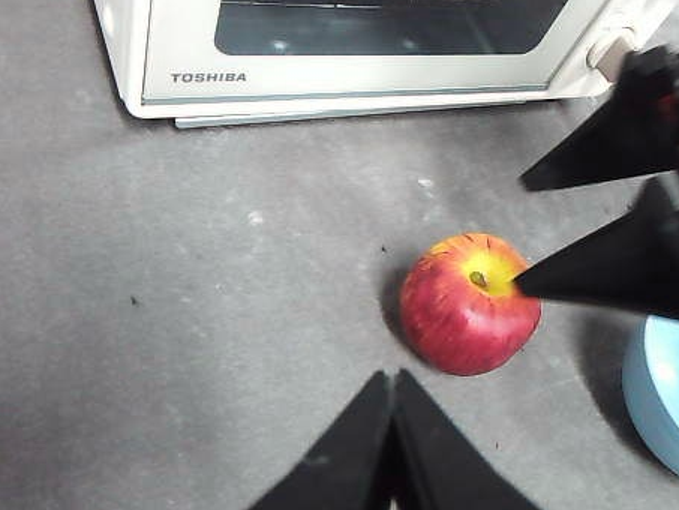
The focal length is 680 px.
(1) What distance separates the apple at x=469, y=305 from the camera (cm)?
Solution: 33.5 cm
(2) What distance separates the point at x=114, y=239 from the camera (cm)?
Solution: 37.1 cm
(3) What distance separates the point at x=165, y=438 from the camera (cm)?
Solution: 32.3 cm
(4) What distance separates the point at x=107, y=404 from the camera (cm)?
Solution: 32.5 cm
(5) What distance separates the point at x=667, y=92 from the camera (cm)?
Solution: 30.3 cm
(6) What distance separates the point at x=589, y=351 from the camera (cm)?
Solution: 42.3 cm
